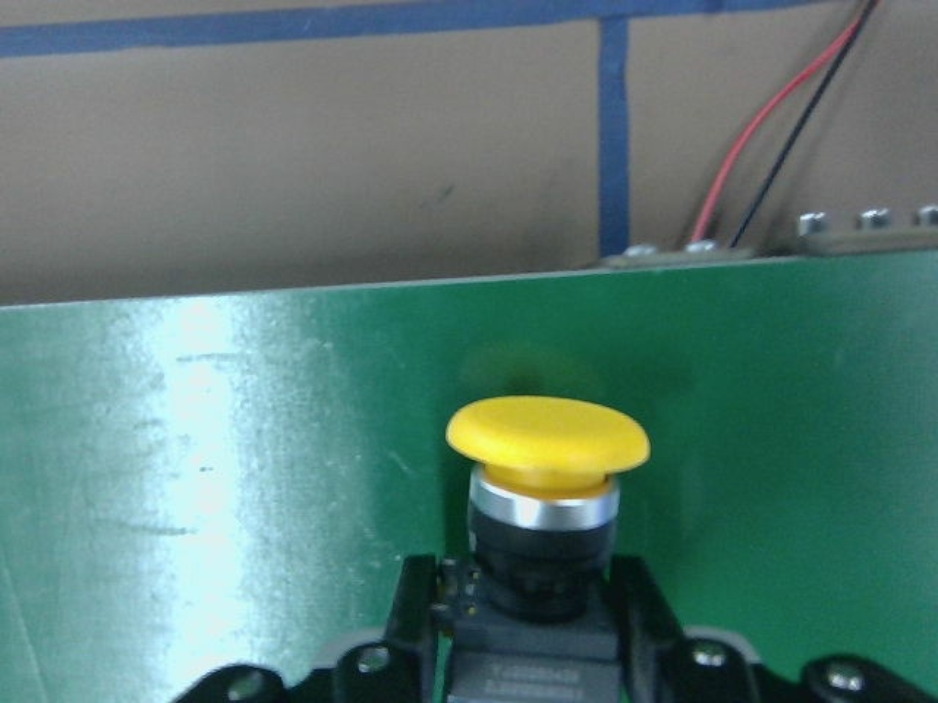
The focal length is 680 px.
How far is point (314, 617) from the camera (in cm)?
17.2
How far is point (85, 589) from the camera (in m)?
0.174
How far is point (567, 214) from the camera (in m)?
0.230
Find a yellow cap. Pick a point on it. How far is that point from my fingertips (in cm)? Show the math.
Where the fingertips would meet: pixel (522, 596), depth ≈ 16.0 cm
Yellow cap: pixel (543, 447), depth ≈ 13.6 cm
Forward = object depth − fingertip depth = 13.6 − 16.0 = -2.4 cm
Right of the fingertips ≈ 0.2 cm
Down from the fingertips ≈ -3.8 cm
Total distance = √(forward² + right² + down²) = √((-2.4)² + 0.2² + (-3.8)²) = 4.5 cm
